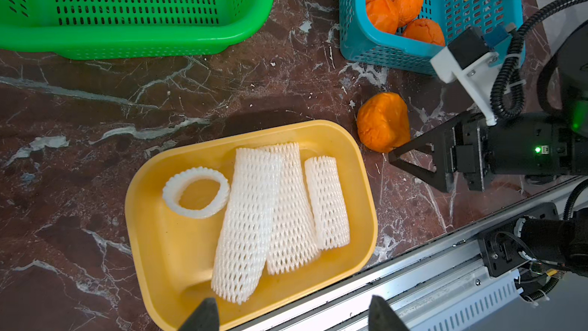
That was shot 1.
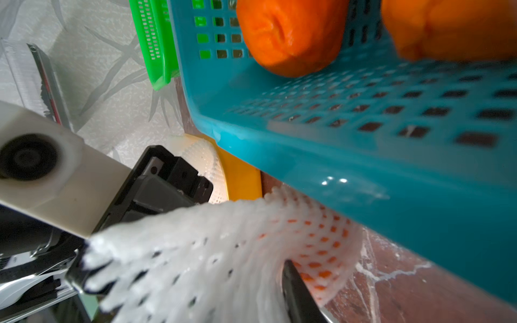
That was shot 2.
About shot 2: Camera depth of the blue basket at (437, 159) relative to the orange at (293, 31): closer.
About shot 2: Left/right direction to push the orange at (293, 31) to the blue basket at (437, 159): right.
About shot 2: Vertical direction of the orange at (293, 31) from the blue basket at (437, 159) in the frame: up
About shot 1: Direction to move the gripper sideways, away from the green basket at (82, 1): right.
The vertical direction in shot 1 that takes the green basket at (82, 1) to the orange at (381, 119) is down.
